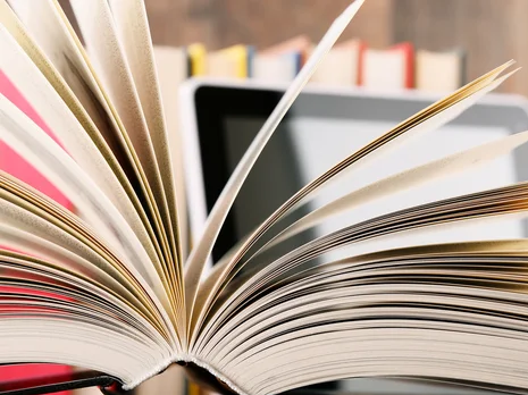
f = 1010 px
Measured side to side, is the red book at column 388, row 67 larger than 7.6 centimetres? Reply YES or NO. NO
